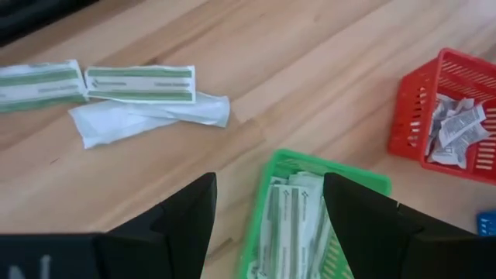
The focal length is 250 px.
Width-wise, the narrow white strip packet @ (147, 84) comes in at 3 cm.
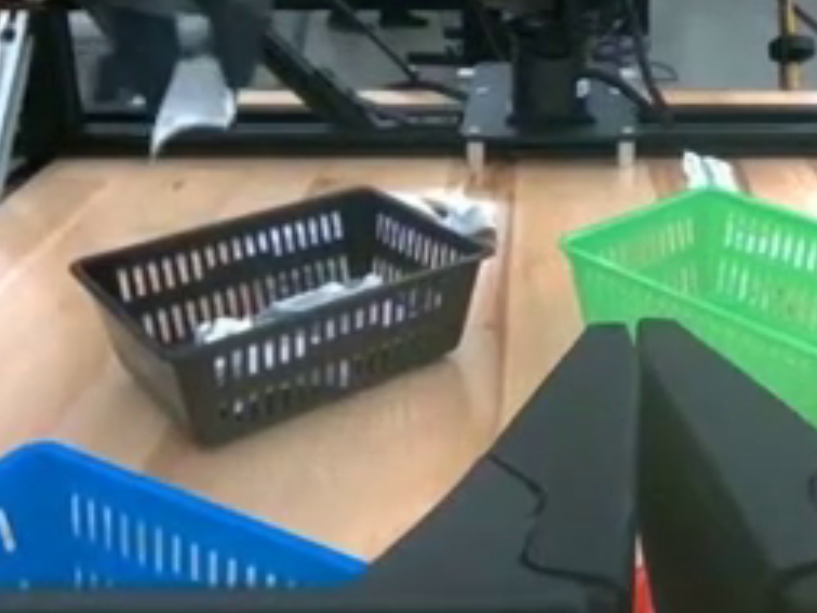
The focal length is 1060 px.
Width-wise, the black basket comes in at 15 cm.
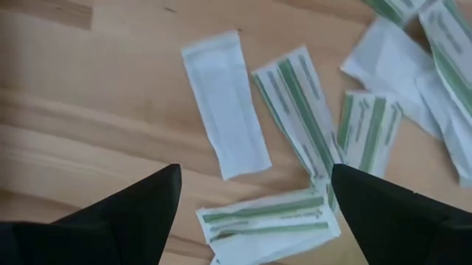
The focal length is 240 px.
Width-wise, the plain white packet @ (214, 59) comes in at 3 cm.
